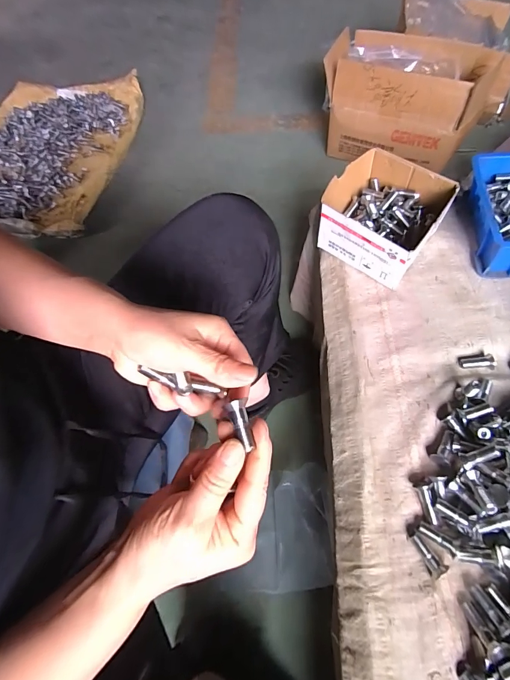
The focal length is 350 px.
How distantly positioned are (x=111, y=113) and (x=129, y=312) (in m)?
1.32

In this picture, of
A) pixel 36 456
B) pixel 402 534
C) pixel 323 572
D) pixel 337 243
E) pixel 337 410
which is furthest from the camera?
pixel 323 572

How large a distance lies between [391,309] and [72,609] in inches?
15.70

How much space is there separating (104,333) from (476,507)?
0.35m

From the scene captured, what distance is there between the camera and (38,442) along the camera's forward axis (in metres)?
0.32

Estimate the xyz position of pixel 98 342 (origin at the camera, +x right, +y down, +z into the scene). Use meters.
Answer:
(-0.114, -0.001, 0.281)

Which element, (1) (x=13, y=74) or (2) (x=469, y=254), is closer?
(2) (x=469, y=254)

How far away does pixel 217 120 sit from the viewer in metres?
1.21

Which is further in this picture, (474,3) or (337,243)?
(474,3)

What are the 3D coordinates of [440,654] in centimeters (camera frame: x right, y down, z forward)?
(15.3, 25.1, 30.5)

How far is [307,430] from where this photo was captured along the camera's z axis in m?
0.69

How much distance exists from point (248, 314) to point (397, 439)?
22.4 centimetres

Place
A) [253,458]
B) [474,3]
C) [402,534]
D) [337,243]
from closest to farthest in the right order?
[253,458], [402,534], [337,243], [474,3]

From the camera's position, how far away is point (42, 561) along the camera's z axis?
314 mm

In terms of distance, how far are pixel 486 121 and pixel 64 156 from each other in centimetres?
139.3

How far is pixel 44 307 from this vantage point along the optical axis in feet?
0.93

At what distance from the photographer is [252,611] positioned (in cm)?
60.5

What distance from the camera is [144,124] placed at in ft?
3.89

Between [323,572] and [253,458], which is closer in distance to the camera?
[253,458]

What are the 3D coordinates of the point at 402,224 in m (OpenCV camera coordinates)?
(0.207, -0.163, 0.456)

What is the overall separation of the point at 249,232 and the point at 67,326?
0.640 feet

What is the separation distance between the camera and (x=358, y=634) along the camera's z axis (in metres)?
0.33

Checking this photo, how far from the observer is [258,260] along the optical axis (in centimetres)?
39.5
